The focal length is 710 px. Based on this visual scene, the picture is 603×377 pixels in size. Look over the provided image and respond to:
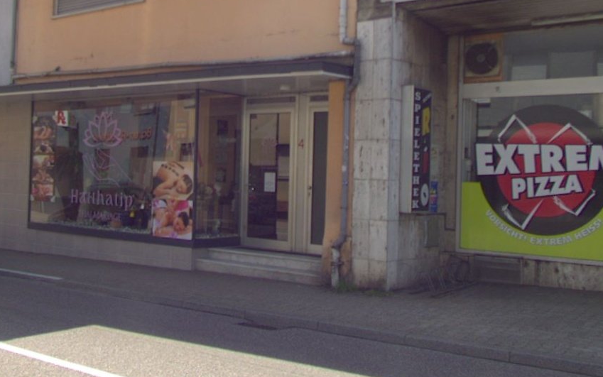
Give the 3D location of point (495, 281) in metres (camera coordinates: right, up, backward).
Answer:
(2.54, -1.19, -9.91)

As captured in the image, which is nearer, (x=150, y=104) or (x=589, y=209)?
(x=589, y=209)

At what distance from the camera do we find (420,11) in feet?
30.6

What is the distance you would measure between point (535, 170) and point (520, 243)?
3.07 feet

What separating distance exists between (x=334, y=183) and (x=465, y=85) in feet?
7.56

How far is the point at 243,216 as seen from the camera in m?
13.3

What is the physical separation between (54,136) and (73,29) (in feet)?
6.47

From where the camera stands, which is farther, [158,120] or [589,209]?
[158,120]

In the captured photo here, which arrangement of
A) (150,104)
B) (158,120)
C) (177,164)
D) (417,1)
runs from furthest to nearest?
(158,120) → (150,104) → (177,164) → (417,1)

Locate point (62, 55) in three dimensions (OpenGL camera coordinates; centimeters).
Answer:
(-449, 242, -1276)

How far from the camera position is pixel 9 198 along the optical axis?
13.6m

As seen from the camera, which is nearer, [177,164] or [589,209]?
[589,209]

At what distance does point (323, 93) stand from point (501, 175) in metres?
2.80

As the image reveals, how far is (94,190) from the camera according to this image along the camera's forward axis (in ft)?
44.4

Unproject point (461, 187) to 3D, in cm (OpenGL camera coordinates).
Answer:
(217, 3, -1013)

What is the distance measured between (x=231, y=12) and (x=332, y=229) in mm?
3544

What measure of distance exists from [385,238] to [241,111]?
5.62 metres

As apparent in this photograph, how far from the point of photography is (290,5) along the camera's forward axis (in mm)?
9919

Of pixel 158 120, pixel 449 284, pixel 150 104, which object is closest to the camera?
pixel 449 284

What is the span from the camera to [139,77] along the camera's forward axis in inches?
456

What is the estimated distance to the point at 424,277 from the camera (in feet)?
32.0

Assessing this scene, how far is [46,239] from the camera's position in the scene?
12.9 meters

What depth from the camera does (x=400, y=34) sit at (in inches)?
362
